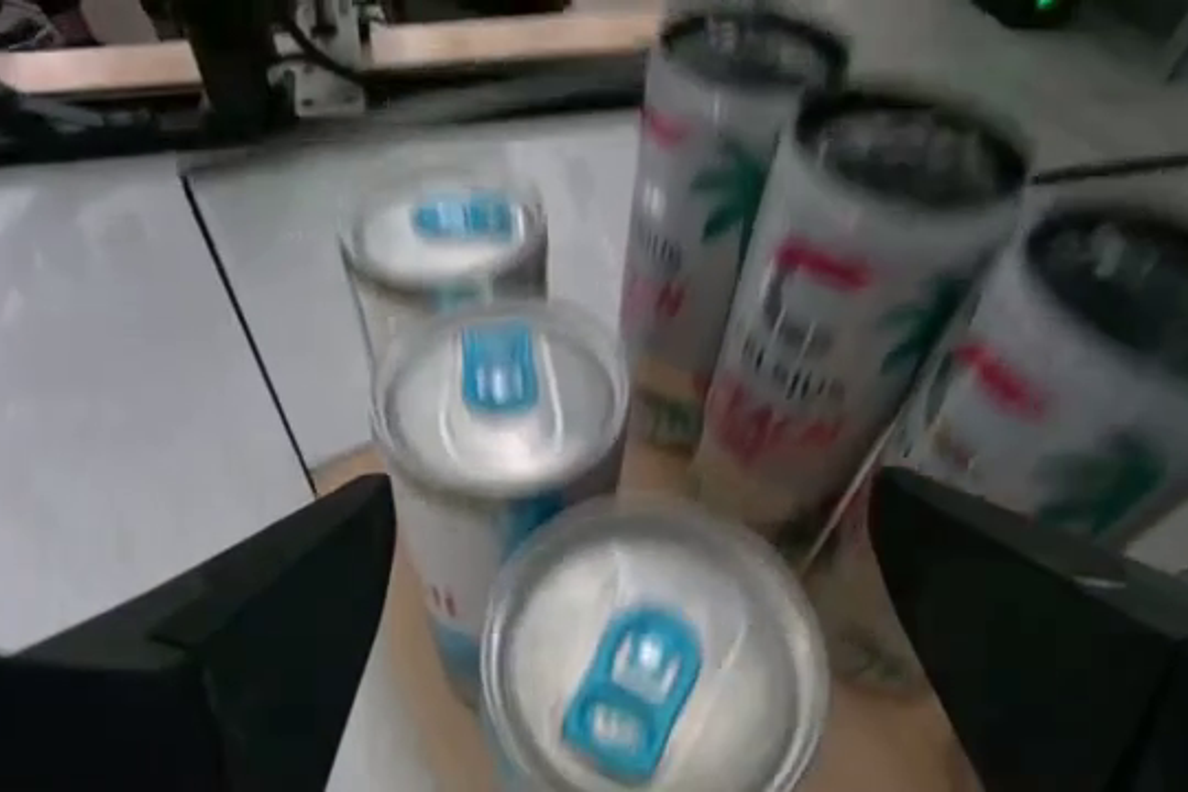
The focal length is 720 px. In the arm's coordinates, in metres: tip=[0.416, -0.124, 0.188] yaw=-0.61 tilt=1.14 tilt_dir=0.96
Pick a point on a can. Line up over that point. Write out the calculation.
Can: at (654, 663)
Where the gripper would land: (618, 571)
Gap right in the picture ≈ 0.004 m
Gap up in the picture ≈ -0.015 m
Picture right, in the arm's axes = (cos(yaw), sin(yaw)) = (cos(-0.61), sin(-0.61)) = (0.820, -0.573)
Picture up, in the arm's axes = (-sin(yaw), cos(yaw)) = (0.573, 0.820)
Move = gap right × picture right + gap up × picture up = 0.004 × (0.820, -0.573) + (-0.015) × (0.573, 0.820) = (-0.005, -0.015) m
New position = tip + move = (0.416, -0.124) + (-0.005, -0.015) = (0.411, -0.139) m
Distance to move = √((-0.005)² + (-0.015)²) = 0.016 m
Already lined up (within 0.02 m)? 0.016 < 0.02, so yes
